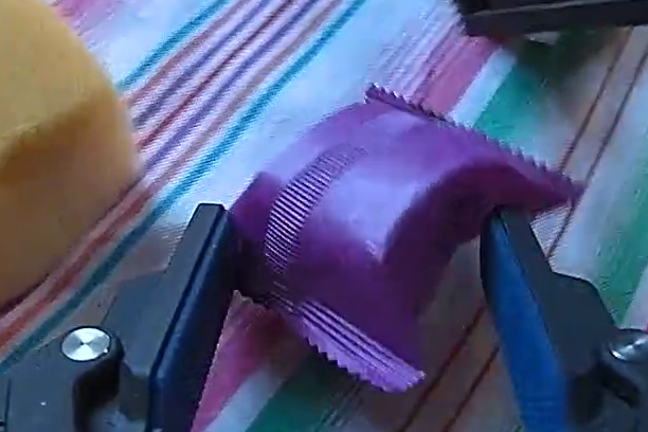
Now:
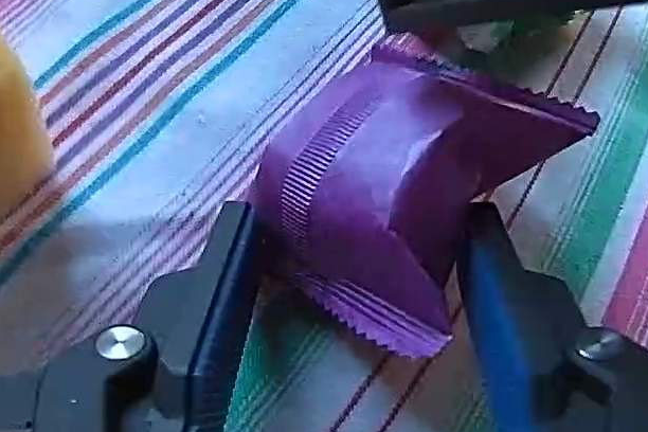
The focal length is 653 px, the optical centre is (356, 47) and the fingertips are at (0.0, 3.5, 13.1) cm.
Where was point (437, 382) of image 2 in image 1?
[489, 388]
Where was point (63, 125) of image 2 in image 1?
[147, 130]
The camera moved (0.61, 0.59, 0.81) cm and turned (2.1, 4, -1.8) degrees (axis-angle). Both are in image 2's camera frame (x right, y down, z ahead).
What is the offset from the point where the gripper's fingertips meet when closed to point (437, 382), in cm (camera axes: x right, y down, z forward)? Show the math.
In image 1: (489, 388)
Lens distortion: too large to triangulate
Depth by eye ≈ 11.8 cm
Right of the camera ≈ 1.6 cm
Down from the camera ≈ 6.7 cm
From the fingertips = (right, down, depth) - fingertips = (1.6, 6.7, 11.8) - (0.0, 3.5, 13.1) = (1.6, 3.2, -1.3) cm
Would the fingertips close on that exact spot? no
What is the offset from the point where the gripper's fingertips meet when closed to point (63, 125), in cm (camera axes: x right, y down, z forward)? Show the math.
In image 1: (147, 130)
Lens distortion: too large to triangulate
Depth by eye ≈ 14.1 cm
Right of the camera ≈ -6.9 cm
Down from the camera ≈ 1.8 cm
From the fingertips = (right, down, depth) - fingertips = (-6.9, 1.8, 14.1) - (0.0, 3.5, 13.1) = (-6.9, -1.7, 1.0) cm
Would the fingertips close on that exact spot? no
